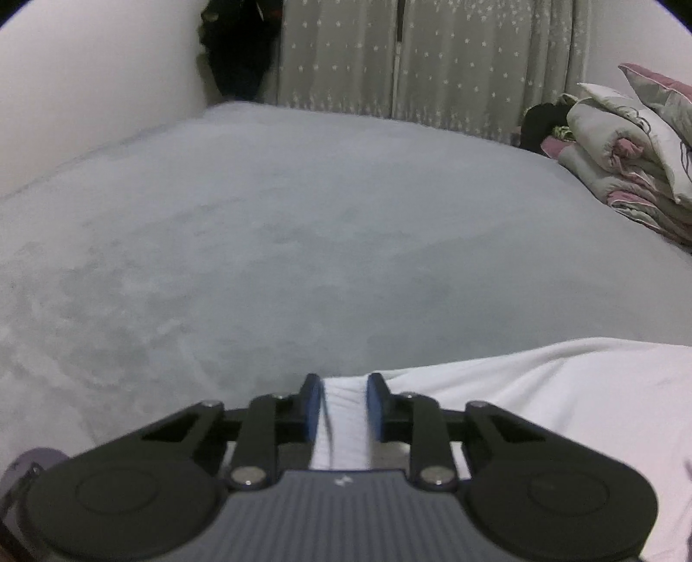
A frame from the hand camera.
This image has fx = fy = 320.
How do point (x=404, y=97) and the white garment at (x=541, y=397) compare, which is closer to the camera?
the white garment at (x=541, y=397)
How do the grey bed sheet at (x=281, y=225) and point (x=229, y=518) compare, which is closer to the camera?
point (x=229, y=518)
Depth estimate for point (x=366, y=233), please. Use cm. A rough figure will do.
around 31 centimetres
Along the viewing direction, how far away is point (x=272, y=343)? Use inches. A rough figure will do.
around 7 inches
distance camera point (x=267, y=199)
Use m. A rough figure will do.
around 0.36 metres
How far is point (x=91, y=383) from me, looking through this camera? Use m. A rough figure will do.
around 0.15 metres
